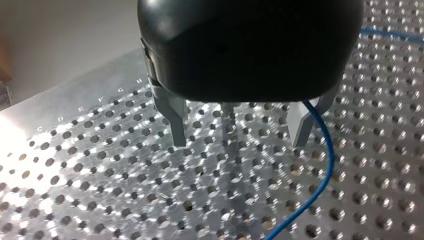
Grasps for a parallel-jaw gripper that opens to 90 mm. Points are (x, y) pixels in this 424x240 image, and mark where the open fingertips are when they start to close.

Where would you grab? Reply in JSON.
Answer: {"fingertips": [[298, 234], [340, 134]]}

